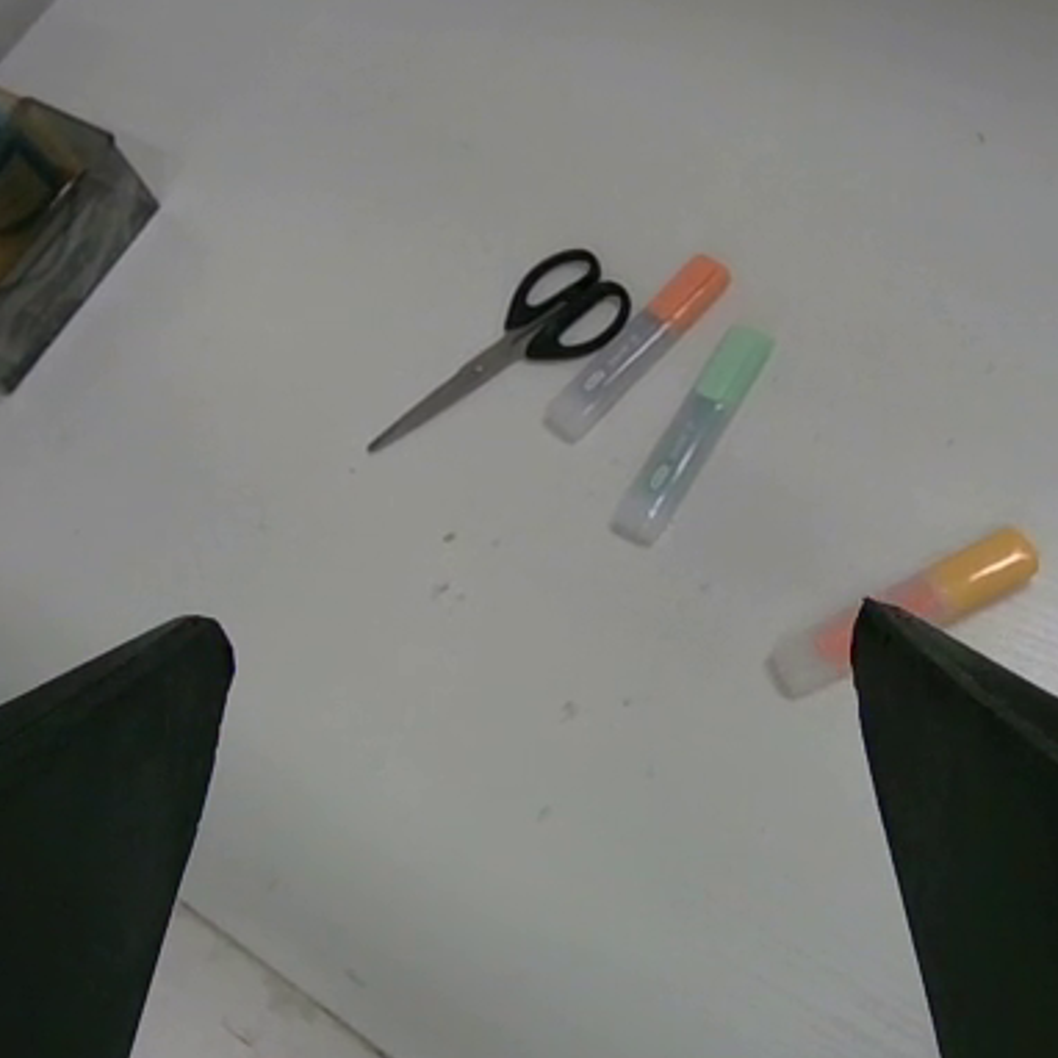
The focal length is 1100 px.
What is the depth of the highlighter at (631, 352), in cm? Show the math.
Real size: about 12.1 cm
Edge pixels: (555, 433), (719, 261)
Size in pixels = sqrt((719 - 555)^2 + (433 - 261)^2) = 238 px
Distance from the camera = focal length * real size / size in pixels = 1100 * 12.1 / 238 = 55.9 cm
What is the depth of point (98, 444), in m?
0.617
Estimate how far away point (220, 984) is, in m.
0.474
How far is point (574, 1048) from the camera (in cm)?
43.4
